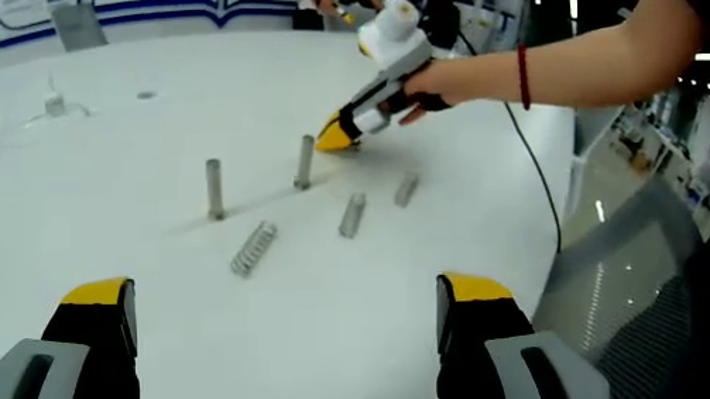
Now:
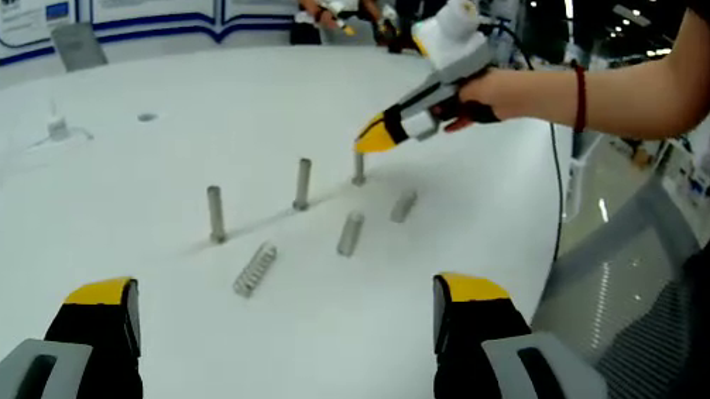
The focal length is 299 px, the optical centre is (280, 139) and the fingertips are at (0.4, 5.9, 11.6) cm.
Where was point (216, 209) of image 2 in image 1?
[215, 185]
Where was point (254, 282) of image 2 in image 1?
[252, 261]
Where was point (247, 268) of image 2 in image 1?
[246, 247]
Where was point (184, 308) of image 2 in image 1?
[179, 287]
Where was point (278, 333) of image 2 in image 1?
[277, 316]
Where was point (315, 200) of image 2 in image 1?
[317, 179]
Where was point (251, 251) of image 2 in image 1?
[250, 229]
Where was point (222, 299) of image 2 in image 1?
[219, 278]
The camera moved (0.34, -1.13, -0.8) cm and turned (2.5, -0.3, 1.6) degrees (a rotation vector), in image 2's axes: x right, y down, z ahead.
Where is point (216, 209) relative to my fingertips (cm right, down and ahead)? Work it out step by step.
Match in image 1: (215, 185)
Lens distortion: too large to triangulate
Estimated depth ≈ 24.5 cm
Right of the camera ≈ -5.4 cm
Down from the camera ≈ 5.9 cm
Offset = (right, down, depth) − fingertips = (-5.4, 5.9, 24.5) − (0.4, 5.9, 11.6) = (-5.8, 0.0, 12.9) cm
Would closing now pinch that exact spot? no
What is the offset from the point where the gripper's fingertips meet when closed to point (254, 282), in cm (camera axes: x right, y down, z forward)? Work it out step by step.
Match in image 1: (252, 261)
Lens distortion: small
With the camera's turn undone = (252, 261) rotated by (-2.5, 0.3, -1.6) degrees = (257, 277)
Disparity in y = 277 − 282 = -5 px, too small to triangulate
Estimated depth ≈ 22.2 cm
Right of the camera ≈ -2.2 cm
Down from the camera ≈ 11.6 cm
Offset = (right, down, depth) − fingertips = (-2.2, 11.6, 22.2) − (0.4, 5.9, 11.6) = (-2.6, 5.7, 10.6) cm
Would closing now pinch that exact spot? no
